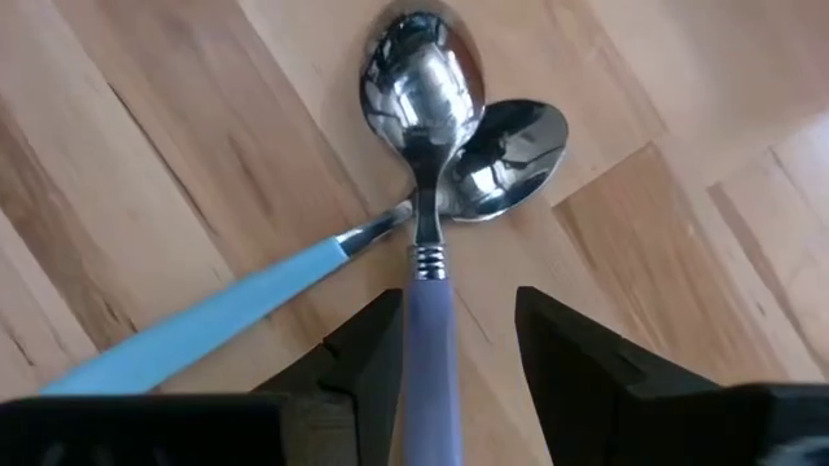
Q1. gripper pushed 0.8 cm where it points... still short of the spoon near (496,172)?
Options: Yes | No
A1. Yes

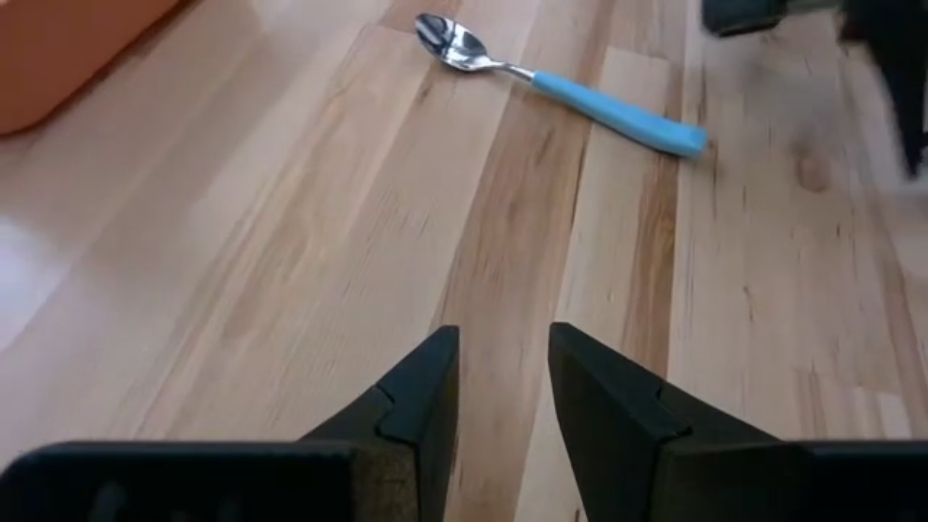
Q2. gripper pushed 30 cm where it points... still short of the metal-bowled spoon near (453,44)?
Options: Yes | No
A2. No

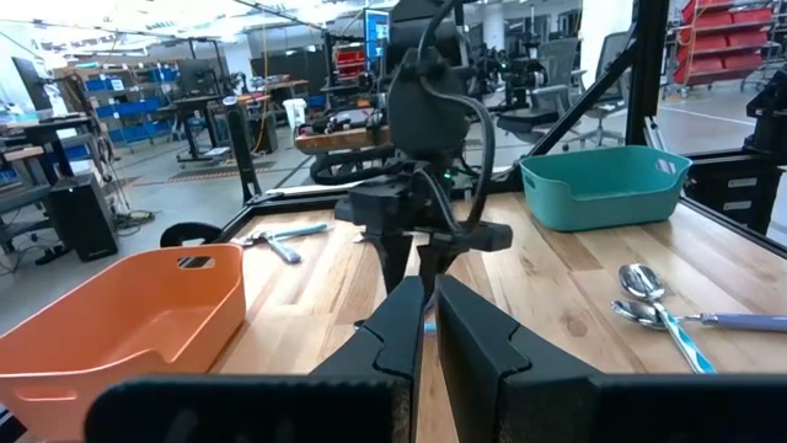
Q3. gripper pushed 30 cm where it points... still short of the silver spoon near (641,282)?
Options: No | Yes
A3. No

